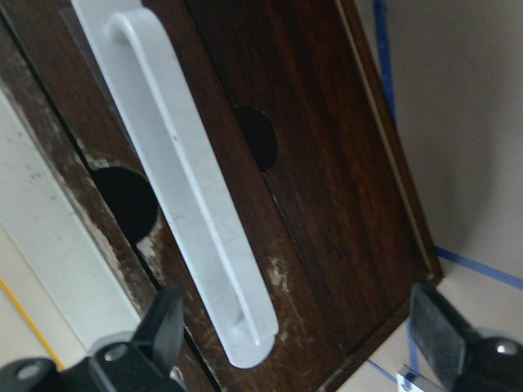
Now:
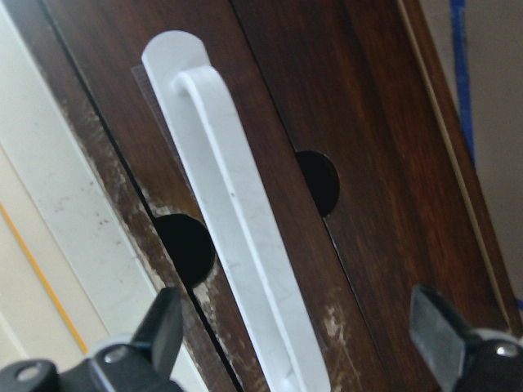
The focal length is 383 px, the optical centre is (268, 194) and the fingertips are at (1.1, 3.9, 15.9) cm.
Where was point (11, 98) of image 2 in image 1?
out of view
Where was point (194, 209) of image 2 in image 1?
[134, 161]
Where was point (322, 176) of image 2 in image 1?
[260, 132]
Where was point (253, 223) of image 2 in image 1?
[197, 167]
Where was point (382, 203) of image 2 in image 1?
[316, 160]
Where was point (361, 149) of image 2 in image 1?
[296, 108]
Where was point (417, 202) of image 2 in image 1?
[347, 159]
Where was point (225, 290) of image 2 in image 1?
[170, 243]
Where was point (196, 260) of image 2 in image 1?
[139, 215]
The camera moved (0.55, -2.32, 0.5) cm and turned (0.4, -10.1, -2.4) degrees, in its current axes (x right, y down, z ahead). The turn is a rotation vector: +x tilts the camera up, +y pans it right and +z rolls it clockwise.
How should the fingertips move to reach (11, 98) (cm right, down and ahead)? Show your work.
In image 1: out of view, so can't triangulate
Depth by eye ≈ 16.0 cm
Right of the camera = (x - centre x) × depth / focal length = (11 - 268) × 16.0 / 383 = -10.7 cm
Down from the camera = (y - centre y) × depth / focal length = (98 - 194) × 16.0 / 383 = -4.0 cm
Offset = (right, down, depth) - fingertips = (-10.7, -4.0, 16.0) - (1.1, 3.9, 15.9) = (-11.8, -7.9, 0.1) cm
Between the fingers? no
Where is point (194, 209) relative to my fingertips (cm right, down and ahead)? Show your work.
In image 1: (134, 161)
Lens distortion: small
With the camera's turn undone = (134, 161) rotated by (-0.4, 10.1, 2.4) degrees = (207, 161)
Parallax in y = 161 - 209 = -48 px
Pixels from centre = 161 - 194 = -33 px
Depth = (focal length × move down - pixels from centre × move ahead) / parallax = (383 × (-2.32) - (-33) × 0.5) / (-48) = (-888.56 - (-16.5)) / (-48) = -872.06 / (-48) = 18.2 cm
Right of the camera = (x - centre x) × depth / focal length = (194 - 268) × 18.2 / 383 = -3.5 cm
Down from the camera = (y - centre y) × depth / focal length = (209 - 194) × 18.2 / 383 = 0.7 cm
Offset = (right, down, depth) - fingertips = (-3.5, 0.7, 18.2) - (1.1, 3.9, 15.9) = (-4.6, -3.2, 2.3) cm
Between the fingers? no
